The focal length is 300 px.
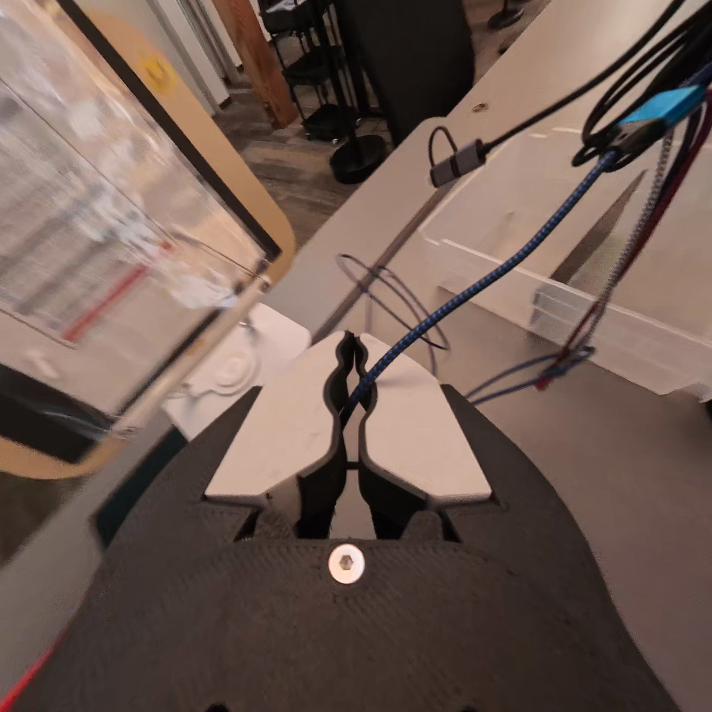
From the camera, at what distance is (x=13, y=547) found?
1.35 metres

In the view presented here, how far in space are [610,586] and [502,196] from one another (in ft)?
1.47

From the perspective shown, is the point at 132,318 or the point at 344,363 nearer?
the point at 344,363

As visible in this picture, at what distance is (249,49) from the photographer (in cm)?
213.3

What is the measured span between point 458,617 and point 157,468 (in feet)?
1.61

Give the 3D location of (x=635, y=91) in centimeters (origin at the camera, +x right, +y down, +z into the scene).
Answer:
(47.3, -44.8, 50.6)

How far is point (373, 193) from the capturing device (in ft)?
1.88

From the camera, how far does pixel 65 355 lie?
0.25m

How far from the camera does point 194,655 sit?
41 mm

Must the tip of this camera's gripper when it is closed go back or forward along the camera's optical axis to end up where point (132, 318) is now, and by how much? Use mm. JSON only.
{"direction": "forward", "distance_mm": 128}

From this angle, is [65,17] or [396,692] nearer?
[396,692]

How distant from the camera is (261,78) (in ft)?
7.45

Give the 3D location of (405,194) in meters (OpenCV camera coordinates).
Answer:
(0.091, -0.295, 0.546)

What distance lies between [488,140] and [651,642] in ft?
2.32

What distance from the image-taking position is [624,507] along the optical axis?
0.26 m

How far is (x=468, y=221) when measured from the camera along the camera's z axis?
0.40 m

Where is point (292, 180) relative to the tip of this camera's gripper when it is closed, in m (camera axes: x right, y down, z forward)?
(-0.451, -1.240, 1.977)

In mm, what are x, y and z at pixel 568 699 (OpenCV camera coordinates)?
(27, 43, 37)

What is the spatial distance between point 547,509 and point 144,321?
325mm

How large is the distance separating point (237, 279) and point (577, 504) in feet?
1.28

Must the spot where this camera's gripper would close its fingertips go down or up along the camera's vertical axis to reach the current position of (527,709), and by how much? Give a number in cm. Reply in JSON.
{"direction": "down", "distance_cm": 5.3}

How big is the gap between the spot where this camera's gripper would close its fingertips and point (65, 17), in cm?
30.7

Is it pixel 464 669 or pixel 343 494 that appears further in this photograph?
pixel 343 494

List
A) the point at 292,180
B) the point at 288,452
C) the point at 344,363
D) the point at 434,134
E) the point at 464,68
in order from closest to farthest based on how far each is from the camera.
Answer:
the point at 288,452, the point at 344,363, the point at 434,134, the point at 464,68, the point at 292,180

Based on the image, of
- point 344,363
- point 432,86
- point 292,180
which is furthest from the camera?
point 292,180

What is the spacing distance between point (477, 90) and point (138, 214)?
2.674 feet

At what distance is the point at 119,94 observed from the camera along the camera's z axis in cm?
23.2
